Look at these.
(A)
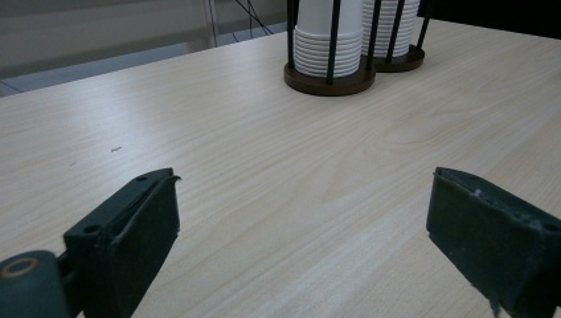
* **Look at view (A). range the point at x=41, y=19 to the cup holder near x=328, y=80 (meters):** 1.487
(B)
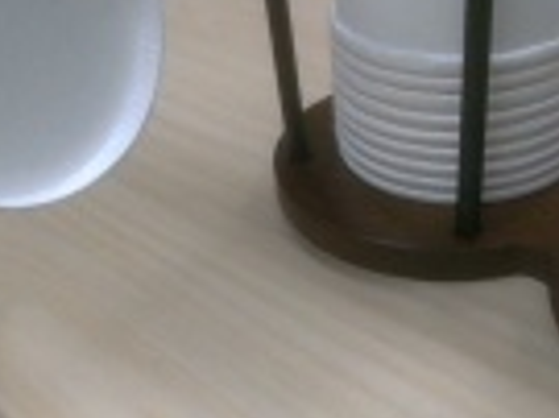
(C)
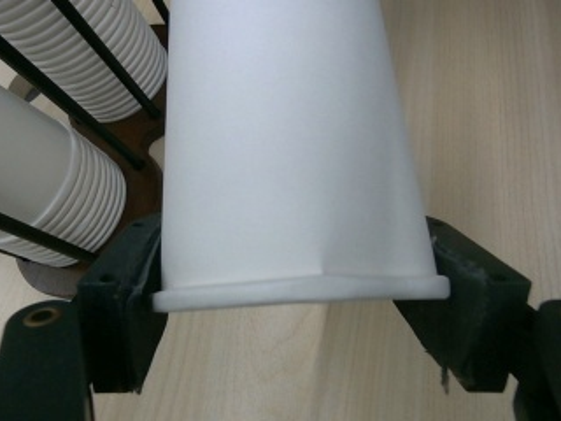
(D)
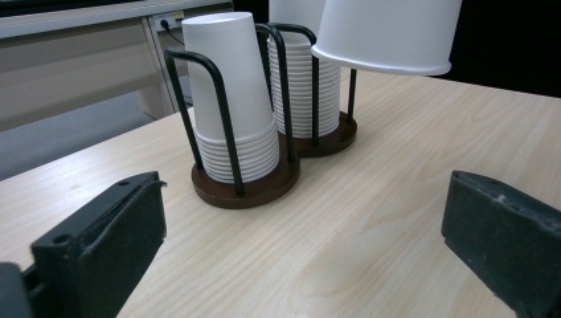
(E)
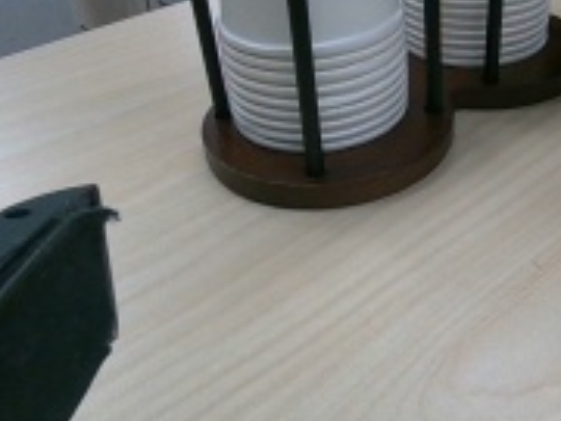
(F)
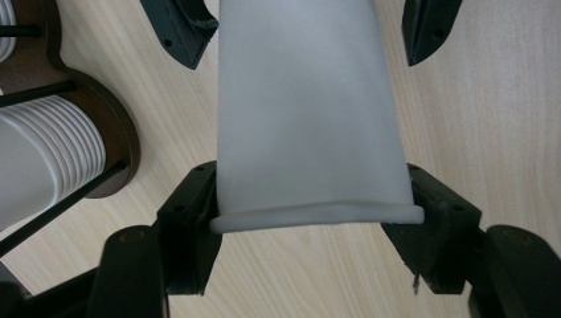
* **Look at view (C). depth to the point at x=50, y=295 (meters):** 0.208
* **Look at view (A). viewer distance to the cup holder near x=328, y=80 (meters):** 0.298
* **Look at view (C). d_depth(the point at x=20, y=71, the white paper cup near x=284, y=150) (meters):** 0.083
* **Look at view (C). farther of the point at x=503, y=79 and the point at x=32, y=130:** point at x=503, y=79
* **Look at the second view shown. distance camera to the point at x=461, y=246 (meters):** 0.243
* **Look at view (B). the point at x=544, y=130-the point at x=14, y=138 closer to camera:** point at x=14, y=138
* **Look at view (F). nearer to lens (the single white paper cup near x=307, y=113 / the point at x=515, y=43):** single white paper cup near x=307, y=113
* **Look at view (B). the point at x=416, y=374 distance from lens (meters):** 0.220
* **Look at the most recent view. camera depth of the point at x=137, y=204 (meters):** 0.252
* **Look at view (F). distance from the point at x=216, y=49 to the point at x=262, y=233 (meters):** 0.147
